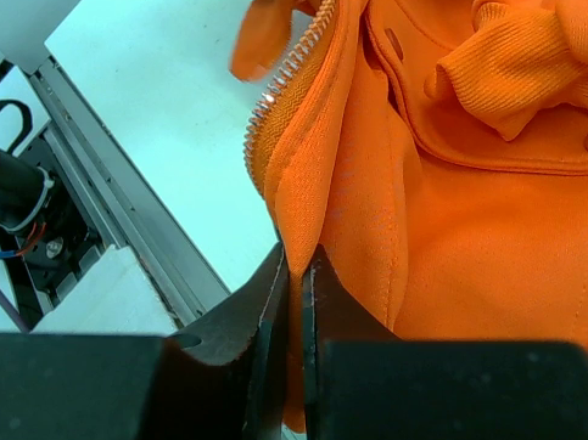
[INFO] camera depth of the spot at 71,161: 49.7 centimetres.
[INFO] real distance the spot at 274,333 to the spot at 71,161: 48.0 centimetres.
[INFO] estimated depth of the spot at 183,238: 35.9 centimetres.
